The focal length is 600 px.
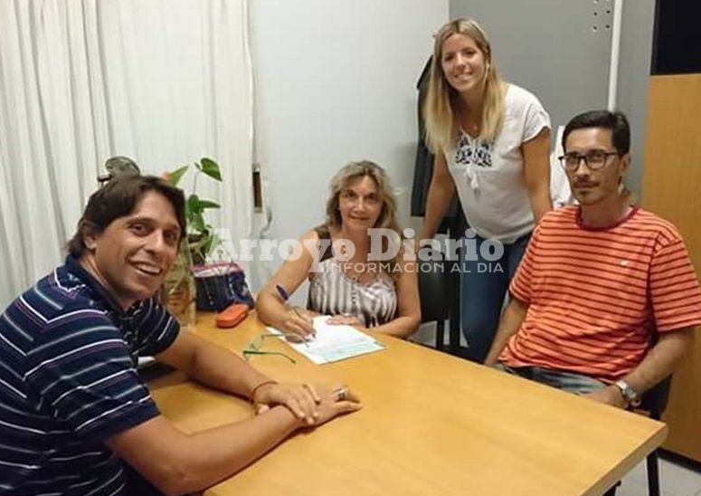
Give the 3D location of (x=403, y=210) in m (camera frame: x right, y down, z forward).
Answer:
(0.30, -0.21, 3.36)

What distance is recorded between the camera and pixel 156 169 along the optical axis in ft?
7.54

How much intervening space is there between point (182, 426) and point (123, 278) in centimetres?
32

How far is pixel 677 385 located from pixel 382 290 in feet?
3.88

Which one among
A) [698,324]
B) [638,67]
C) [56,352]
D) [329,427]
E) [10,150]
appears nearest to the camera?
[56,352]

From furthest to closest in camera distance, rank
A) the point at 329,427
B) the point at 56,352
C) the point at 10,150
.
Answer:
1. the point at 10,150
2. the point at 329,427
3. the point at 56,352

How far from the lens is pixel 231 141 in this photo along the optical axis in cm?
248

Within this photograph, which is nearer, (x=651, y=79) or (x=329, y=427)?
(x=329, y=427)

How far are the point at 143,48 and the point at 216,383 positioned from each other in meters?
1.41

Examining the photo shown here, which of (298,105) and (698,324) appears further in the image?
(298,105)

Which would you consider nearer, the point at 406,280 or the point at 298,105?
the point at 406,280

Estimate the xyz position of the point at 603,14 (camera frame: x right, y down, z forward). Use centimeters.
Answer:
(115, -106, 271)

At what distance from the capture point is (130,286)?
113cm

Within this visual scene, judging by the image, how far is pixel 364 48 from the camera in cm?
299

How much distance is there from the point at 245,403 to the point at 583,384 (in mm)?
907

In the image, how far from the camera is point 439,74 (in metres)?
2.15

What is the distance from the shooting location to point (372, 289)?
2038 mm

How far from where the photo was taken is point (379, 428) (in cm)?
115

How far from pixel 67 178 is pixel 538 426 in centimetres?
169

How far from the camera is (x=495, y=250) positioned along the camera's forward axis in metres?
2.34

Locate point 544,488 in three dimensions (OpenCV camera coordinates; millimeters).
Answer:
(303, 376, 938)

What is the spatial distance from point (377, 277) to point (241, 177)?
82cm

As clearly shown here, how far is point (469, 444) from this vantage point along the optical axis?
1071 millimetres
